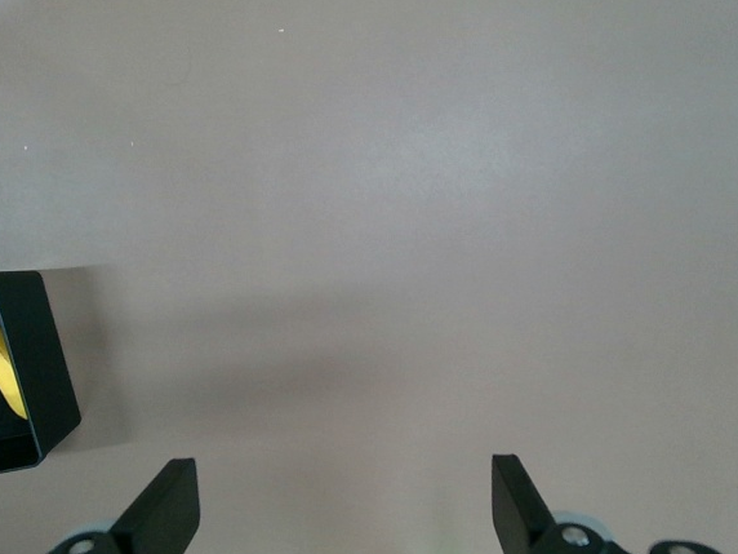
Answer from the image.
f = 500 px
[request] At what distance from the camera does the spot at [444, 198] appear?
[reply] 65.3 cm.
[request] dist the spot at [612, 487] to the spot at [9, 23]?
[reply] 101.1 cm.
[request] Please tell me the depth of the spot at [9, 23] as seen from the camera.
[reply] 63.0 cm.
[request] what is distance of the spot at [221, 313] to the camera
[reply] 67.7 cm.
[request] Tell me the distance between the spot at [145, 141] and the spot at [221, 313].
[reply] 24.2 cm.
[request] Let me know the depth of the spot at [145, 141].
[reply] 64.7 cm.
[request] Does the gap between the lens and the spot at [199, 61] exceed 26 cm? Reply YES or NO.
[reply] YES.
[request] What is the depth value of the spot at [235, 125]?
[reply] 64.4 cm.
